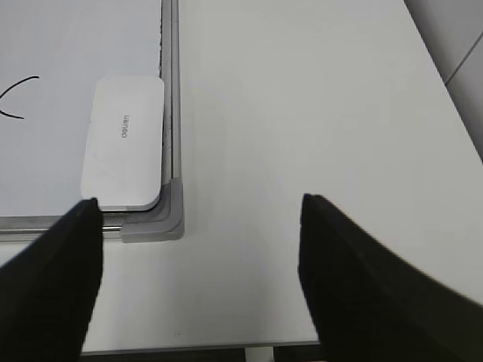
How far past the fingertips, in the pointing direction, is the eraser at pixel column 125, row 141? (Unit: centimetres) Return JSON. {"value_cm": 22.1}
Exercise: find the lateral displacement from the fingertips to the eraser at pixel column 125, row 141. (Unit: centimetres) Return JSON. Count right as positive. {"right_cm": -5.7}
